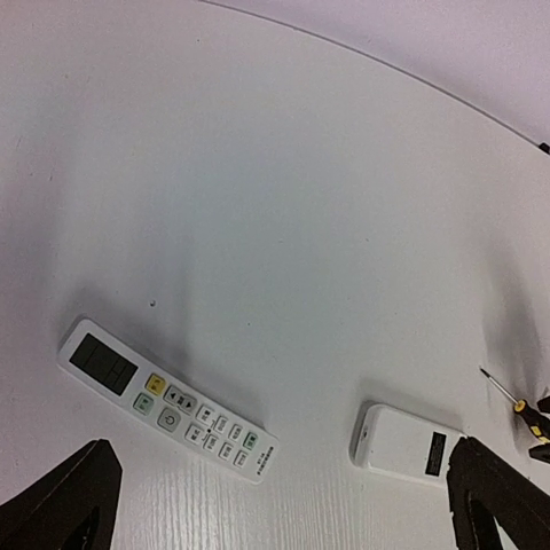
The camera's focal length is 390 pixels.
**Which direction, as seen by the camera, would carry the screwdriver seen at (539, 423) away from the remote control seen at (141, 389) rather than toward it: right or left?**
right

**To get the screwdriver seen at (539, 423) sharp after focusing on the remote control seen at (141, 389), would the focus have to move farther out?**
yes

**If a scanner swept across the photo starting from its left edge, which would it reach first, the screwdriver seen at (539, 423) or the remote control seen at (141, 389)?**
the remote control

